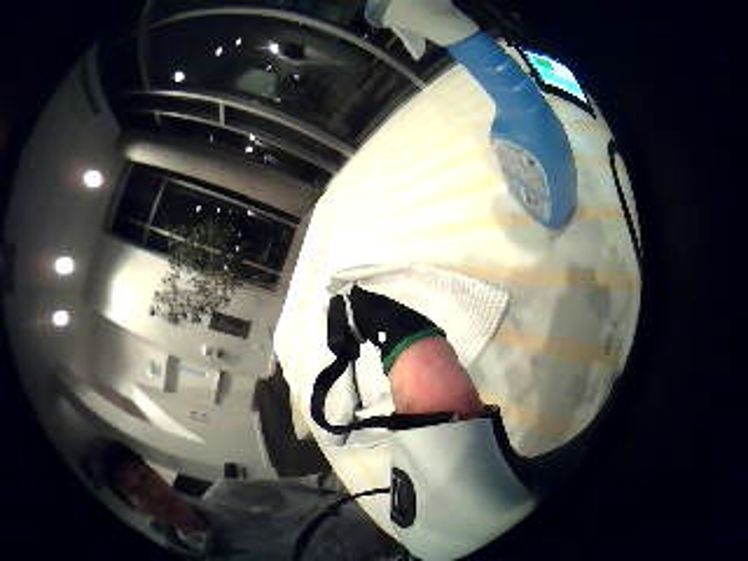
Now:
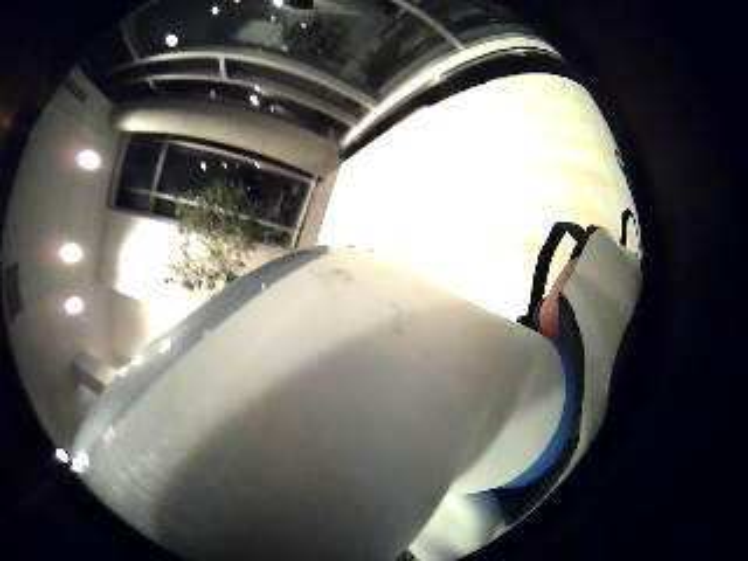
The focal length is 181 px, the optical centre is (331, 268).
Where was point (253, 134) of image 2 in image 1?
[246, 180]
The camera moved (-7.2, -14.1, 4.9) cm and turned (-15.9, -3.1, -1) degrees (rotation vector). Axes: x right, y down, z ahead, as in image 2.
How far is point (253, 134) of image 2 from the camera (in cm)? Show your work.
Same point in image 1: (246, 180)
Lens distortion: too large to triangulate
Depth by eye ≈ 164.1 cm
